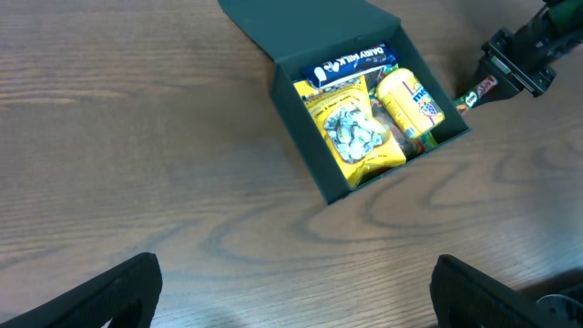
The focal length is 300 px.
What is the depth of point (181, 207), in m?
0.365
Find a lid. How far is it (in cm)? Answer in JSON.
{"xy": [292, 26], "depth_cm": 46.7}
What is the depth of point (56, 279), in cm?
32.0
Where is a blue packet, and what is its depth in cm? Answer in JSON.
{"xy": [326, 74], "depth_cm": 40.1}
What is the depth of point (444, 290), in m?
0.088
